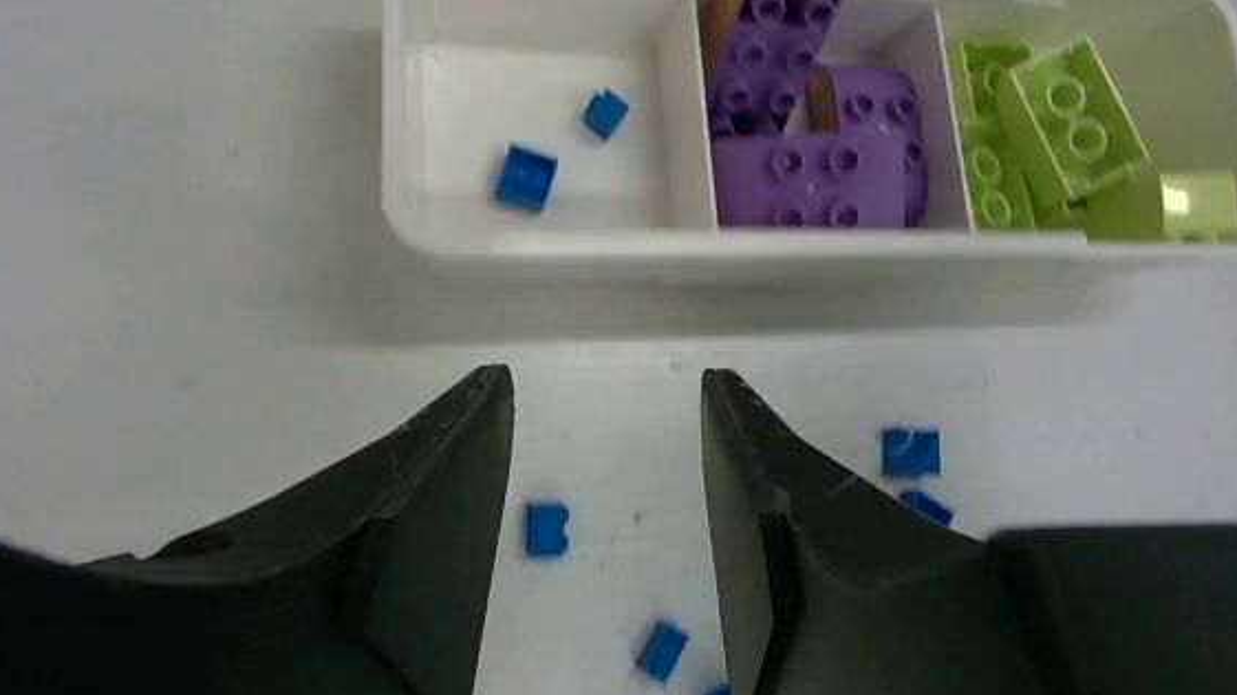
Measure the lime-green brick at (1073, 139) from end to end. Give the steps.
True size: about 5.0 cm
Endpoints: (1036, 56), (1097, 191)
Size in the image = sqrt((1097 - 1036)^2 + (191 - 56)^2) = 148 px
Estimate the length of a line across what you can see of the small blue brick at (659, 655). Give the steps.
True size: about 1.5 cm
Endpoints: (650, 674), (674, 626)
Size in the image = sqrt((674 - 650)^2 + (674 - 626)^2) = 54 px
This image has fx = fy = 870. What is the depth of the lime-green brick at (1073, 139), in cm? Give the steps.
Depth = focal length * true size / size in the image = 870 * 5.0 / 148 = 29.4 cm
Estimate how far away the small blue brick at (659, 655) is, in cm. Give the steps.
Depth = focal length * true size / size in the image = 870 * 1.5 / 54 = 24.2 cm
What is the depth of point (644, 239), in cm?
21.5
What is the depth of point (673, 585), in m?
0.26
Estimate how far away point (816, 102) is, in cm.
29.5
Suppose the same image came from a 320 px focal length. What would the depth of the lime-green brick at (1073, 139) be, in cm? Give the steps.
Depth = focal length * true size / size in the image = 320 * 5.0 / 148 = 10.8 cm
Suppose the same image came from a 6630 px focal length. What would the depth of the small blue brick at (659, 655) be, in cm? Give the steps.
Depth = focal length * true size / size in the image = 6630 * 1.5 / 54 = 184.2 cm
